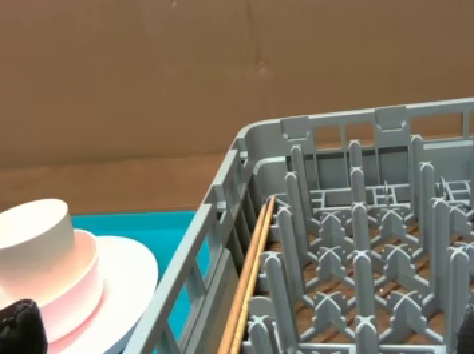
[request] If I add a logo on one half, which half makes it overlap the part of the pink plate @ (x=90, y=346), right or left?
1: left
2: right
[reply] 1
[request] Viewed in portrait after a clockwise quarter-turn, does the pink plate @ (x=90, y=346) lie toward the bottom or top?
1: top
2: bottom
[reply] 1
